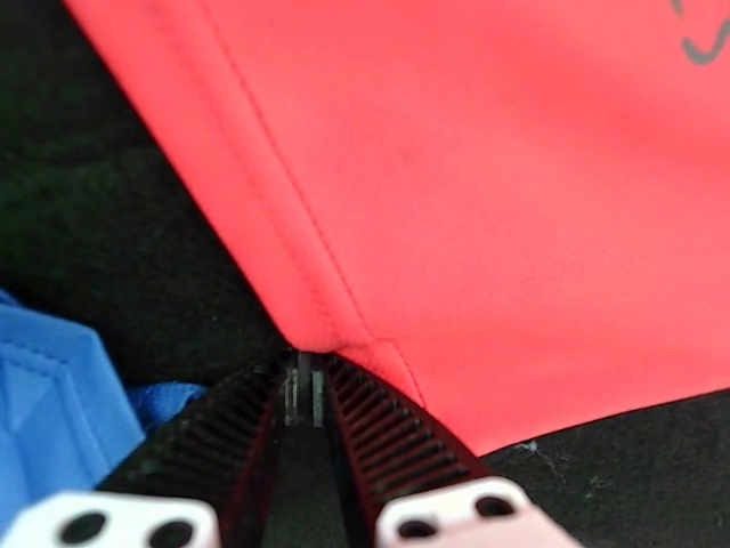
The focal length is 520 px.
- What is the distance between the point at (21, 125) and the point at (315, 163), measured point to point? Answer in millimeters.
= 55
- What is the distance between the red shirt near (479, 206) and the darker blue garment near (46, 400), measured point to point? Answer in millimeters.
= 95
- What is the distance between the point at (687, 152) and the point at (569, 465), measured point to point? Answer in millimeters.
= 114
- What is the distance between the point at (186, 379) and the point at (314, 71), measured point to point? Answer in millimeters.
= 76
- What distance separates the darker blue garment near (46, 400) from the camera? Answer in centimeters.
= 10
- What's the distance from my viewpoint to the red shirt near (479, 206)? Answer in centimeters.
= 11
